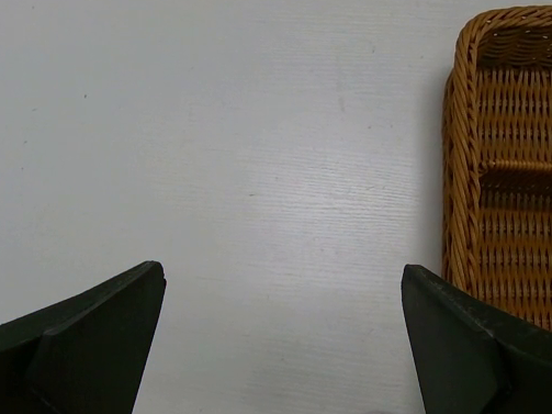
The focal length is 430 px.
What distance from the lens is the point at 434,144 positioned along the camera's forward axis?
14.16 inches

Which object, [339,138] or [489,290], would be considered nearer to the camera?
[489,290]

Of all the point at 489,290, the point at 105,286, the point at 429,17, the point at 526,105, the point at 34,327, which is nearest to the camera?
the point at 34,327

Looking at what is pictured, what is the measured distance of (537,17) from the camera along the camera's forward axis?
0.32 metres

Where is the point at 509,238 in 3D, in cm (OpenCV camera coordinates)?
(18.4, 2.5, 32.9)

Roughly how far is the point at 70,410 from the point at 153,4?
1.349 feet

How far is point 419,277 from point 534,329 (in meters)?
0.04

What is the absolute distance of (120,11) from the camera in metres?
0.42

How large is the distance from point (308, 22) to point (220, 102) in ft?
0.36

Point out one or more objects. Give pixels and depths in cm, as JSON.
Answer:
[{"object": "counter", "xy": [228, 122], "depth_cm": 38.4}]

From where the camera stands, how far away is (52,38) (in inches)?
16.65

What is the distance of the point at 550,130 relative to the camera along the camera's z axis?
0.35m

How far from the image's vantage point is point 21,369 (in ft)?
0.25

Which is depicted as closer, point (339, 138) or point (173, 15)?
point (339, 138)

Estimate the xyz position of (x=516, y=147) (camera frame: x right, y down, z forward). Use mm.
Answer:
(198, -49, 347)

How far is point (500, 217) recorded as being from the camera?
0.33 meters

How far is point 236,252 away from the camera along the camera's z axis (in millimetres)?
355

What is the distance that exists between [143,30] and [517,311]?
407 millimetres
